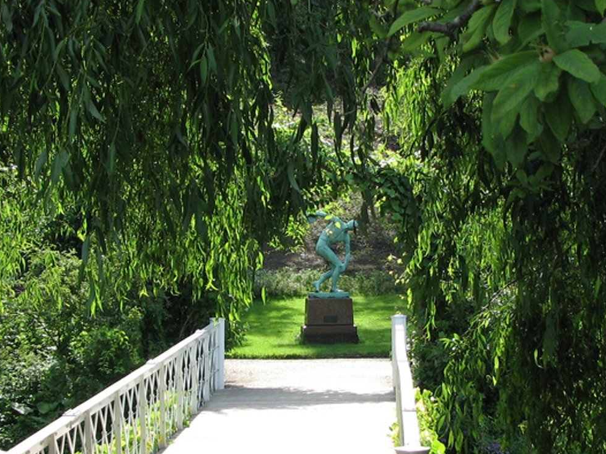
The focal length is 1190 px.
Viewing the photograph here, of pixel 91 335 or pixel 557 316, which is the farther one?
pixel 91 335

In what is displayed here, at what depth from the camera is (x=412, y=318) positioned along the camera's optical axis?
1859cm

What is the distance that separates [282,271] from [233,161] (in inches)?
1219

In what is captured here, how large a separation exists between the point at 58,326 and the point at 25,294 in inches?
50.0

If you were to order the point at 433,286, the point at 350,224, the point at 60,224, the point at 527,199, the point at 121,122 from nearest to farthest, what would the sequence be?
the point at 121,122, the point at 527,199, the point at 433,286, the point at 60,224, the point at 350,224

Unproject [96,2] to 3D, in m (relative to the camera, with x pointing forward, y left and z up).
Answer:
(4.33, 0.74, 0.81)

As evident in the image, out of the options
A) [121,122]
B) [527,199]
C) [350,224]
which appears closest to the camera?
[121,122]

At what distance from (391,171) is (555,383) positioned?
20.5 ft

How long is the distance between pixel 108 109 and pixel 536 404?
2.62 meters

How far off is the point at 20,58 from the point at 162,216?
769 mm

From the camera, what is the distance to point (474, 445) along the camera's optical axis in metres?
12.7

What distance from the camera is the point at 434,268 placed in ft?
23.7

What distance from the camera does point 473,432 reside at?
29.3 feet

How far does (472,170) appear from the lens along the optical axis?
17.8 ft

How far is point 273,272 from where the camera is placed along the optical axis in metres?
35.7

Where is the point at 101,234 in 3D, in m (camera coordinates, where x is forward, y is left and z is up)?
(4.23, 0.72, -0.03)

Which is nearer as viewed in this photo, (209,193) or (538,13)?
(538,13)

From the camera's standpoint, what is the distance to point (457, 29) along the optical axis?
3.06m

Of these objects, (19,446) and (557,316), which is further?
(19,446)

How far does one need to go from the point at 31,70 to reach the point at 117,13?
390 mm

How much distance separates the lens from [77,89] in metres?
4.04

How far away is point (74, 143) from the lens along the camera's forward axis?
160 inches

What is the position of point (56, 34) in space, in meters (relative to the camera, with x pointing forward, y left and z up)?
(4.24, 0.87, 0.68)
